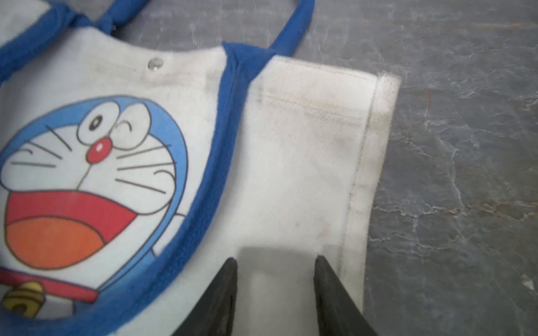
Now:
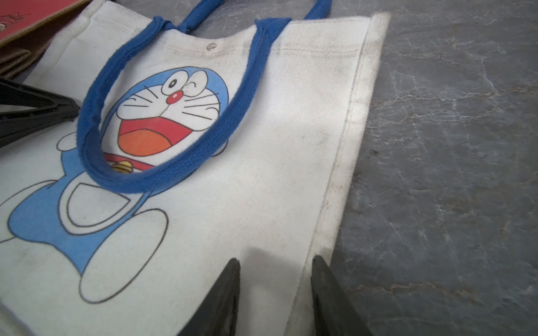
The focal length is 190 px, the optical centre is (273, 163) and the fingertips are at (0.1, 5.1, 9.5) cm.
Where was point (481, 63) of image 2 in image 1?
[451, 159]
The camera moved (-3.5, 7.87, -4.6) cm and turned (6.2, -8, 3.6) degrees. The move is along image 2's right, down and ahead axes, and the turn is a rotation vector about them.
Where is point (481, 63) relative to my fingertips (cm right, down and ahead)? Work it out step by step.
Same point in image 1: (451, 159)
Lens distortion: small
With the camera's turn undone = (451, 159) rotated by (-6.2, 8, -3.6) degrees = (509, 167)
Disparity in y = 167 - 63 = 104 px
Pixels from centre = 167 - 163 = 4 px
Depth = (focal length × move down - pixels from centre × move ahead) / disparity = (190 × 7.87 - 4 × (-4.6)) / 104 = (1495.3 - (-18.4)) / 104 = 1513.7 / 104 = 14.6 cm
Right of the camera ≈ 16.1 cm
Down from the camera ≈ -7.2 cm
From the fingertips = (right, down, depth) - fingertips = (16.1, -7.2, 14.6) - (0.1, 5.1, 9.5) = (16.0, -12.3, 5.1) cm
Would the fingertips close on that exact spot? no
